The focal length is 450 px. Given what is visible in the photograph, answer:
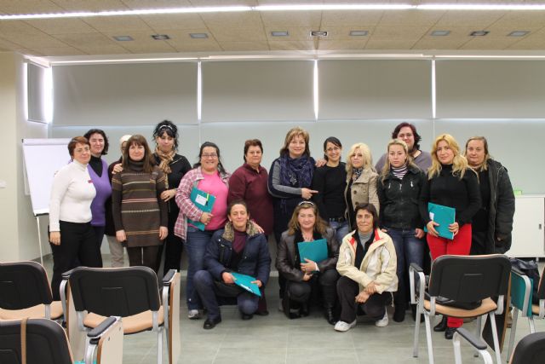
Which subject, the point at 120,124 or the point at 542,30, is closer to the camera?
the point at 542,30

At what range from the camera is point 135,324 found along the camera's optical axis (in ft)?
8.76

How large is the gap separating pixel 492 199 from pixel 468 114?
11.6ft

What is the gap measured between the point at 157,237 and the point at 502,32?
476 cm

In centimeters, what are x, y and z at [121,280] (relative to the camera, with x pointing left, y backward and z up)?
(84, -252, -55)

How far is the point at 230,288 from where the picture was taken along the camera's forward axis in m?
3.83

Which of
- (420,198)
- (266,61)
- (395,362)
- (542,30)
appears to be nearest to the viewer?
(395,362)

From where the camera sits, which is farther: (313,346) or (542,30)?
(542,30)

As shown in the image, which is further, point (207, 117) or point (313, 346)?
point (207, 117)

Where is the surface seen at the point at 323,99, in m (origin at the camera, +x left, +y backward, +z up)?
(-0.76, -6.73, 1.23)

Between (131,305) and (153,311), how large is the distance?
0.13m

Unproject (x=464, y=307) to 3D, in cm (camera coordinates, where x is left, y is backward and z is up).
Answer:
(-125, -293, -81)

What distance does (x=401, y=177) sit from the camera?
3850mm

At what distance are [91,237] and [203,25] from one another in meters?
2.76

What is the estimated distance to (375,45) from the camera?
20.3ft

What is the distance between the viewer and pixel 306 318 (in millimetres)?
3992

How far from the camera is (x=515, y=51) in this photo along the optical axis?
6641 mm

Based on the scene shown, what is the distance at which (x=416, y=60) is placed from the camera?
264 inches

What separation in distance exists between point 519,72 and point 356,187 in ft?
14.3

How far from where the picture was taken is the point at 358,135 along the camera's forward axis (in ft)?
22.3

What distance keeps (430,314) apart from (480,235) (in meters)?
1.13

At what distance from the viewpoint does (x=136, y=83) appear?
690 cm

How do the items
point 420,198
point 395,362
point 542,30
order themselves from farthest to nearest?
point 542,30, point 420,198, point 395,362
